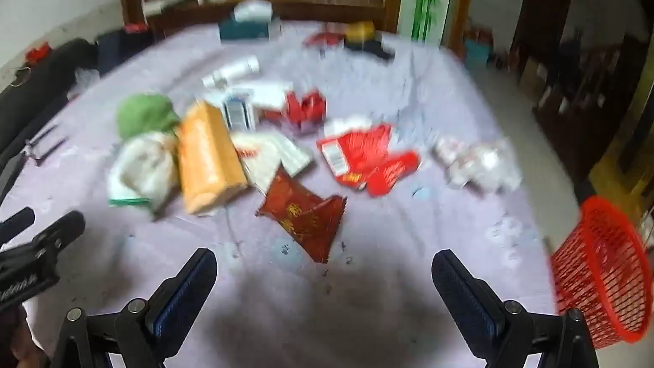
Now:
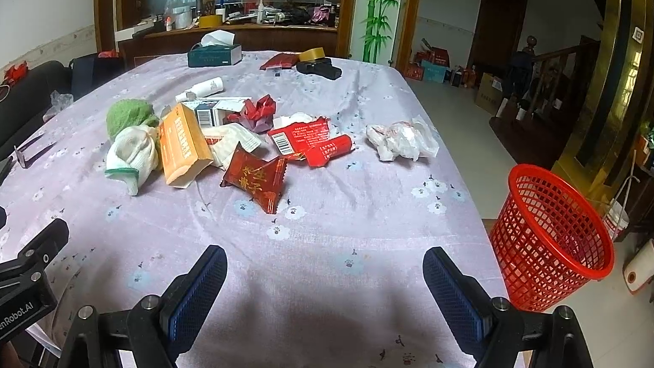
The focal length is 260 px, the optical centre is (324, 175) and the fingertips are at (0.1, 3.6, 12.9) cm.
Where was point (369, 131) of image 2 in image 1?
[440, 145]
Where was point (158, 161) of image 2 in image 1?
[177, 178]
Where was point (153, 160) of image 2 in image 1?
[171, 178]
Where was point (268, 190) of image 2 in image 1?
[319, 236]
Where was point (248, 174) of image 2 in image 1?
[294, 216]
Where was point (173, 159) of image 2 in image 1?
[195, 180]
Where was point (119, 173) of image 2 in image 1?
[127, 204]
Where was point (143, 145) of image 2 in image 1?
[156, 162]
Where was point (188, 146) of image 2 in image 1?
[213, 167]
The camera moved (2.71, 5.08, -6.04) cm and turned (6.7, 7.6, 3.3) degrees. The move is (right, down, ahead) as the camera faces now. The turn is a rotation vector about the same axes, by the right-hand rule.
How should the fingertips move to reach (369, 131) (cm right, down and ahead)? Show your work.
In image 1: (440, 145)
Lens distortion: small
Without the rotation = (440, 145) rotated by (-6.7, -7.6, -3.3) degrees = (399, 171)
Disparity in y = 171 - 131 = 40 px
Pixels from centre = 171 - 175 = -4 px
Depth = (focal length * move down - pixels from centre * move ahead) / disparity = (260 * 5.08 - (-4) * (-6.04)) / 40 = (1320.8 - 24.16) / 40 = 1296.64 / 40 = 32.4 cm
Right of the camera = (x - centre x) * depth / focal length = (369 - 324) * 32.4 / 260 = 5.6 cm
Down from the camera = (y - centre y) * depth / focal length = (131 - 175) * 32.4 / 260 = -5.5 cm
From the fingertips = (right, down, depth) - fingertips = (5.6, -5.5, 32.4) - (0.1, 3.6, 12.9) = (5.5, -9.1, 19.5) cm
Between the fingers? no
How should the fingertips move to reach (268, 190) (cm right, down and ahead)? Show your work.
In image 1: (319, 236)
Lens distortion: small
Without the rotation = (319, 236) rotated by (-6.7, -7.6, -3.3) degrees = (288, 271)
Disparity in y = 271 - 190 = 81 px
Pixels from centre = 271 - 175 = 96 px
Depth = (focal length * move down - pixels from centre * move ahead) / disparity = (260 * 5.08 - 96 * (-6.04)) / 81 = (1320.8 - (-579.84)) / 81 = 1900.64 / 81 = 23.5 cm
Right of the camera = (x - centre x) * depth / focal length = (268 - 324) * 23.5 / 260 = -5.1 cm
Down from the camera = (y - centre y) * depth / focal length = (190 - 175) * 23.5 / 260 = 1.4 cm
From the fingertips = (right, down, depth) - fingertips = (-5.1, 1.4, 23.5) - (0.1, 3.6, 12.9) = (-5.2, -2.2, 10.6) cm
Between the fingers? no
